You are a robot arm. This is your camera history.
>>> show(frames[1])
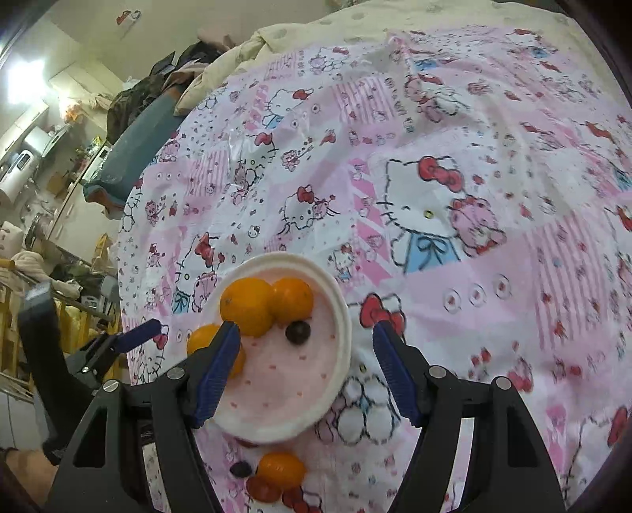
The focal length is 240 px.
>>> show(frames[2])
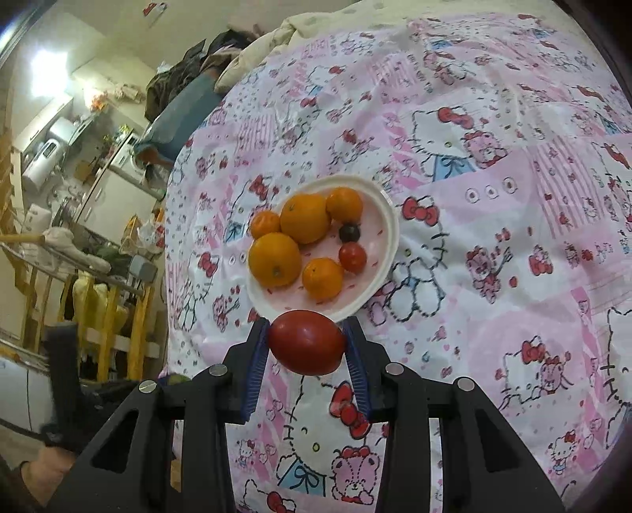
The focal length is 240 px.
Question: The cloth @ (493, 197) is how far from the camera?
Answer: Roughly 180 mm.

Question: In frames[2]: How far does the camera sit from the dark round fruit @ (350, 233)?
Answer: Roughly 267 mm.

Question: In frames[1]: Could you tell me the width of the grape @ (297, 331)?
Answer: About 25 mm, judging by the image.

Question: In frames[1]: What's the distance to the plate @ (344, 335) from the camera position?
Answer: About 192 mm from the camera.

